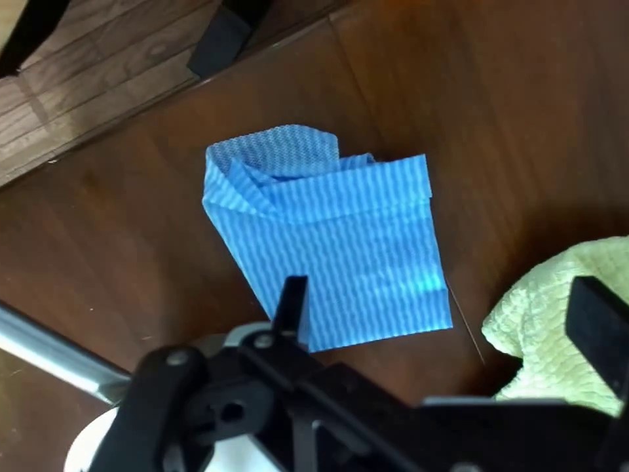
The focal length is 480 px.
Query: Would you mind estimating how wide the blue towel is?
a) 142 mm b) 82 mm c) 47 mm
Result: a
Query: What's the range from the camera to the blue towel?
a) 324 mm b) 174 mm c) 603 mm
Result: a
